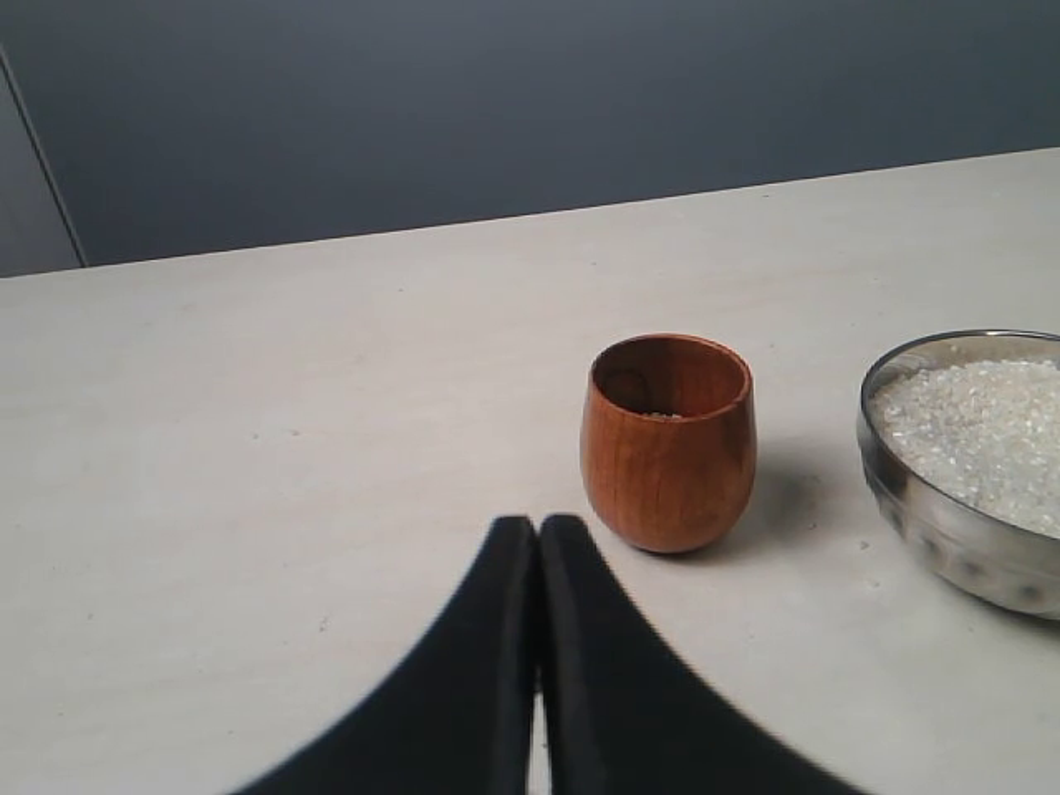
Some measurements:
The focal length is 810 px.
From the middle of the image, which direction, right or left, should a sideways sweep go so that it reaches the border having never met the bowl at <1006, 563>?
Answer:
left
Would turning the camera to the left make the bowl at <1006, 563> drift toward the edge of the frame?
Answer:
yes
